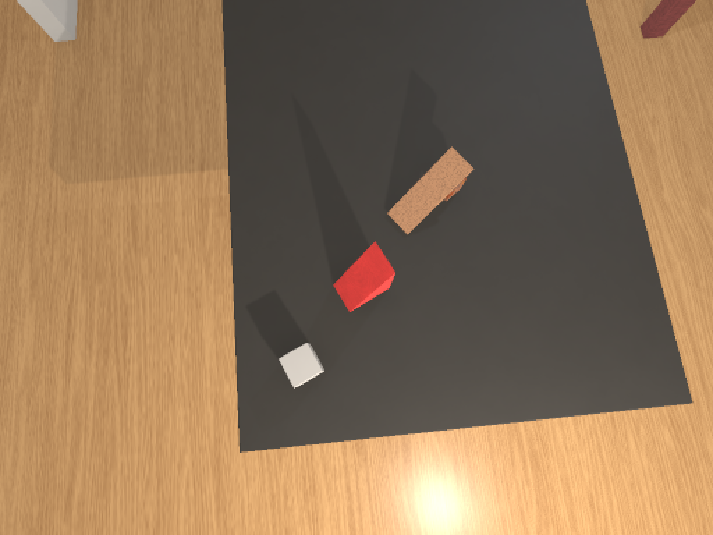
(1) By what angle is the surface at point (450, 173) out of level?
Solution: 26 degrees
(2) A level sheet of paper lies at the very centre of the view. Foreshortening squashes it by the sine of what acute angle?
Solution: 77 degrees
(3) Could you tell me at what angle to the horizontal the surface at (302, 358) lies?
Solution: 0 degrees
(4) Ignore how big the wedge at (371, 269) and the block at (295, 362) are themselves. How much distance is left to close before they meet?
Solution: 9.6 centimetres
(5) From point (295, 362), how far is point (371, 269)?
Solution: 20.9 centimetres
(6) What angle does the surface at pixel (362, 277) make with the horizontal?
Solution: 57 degrees
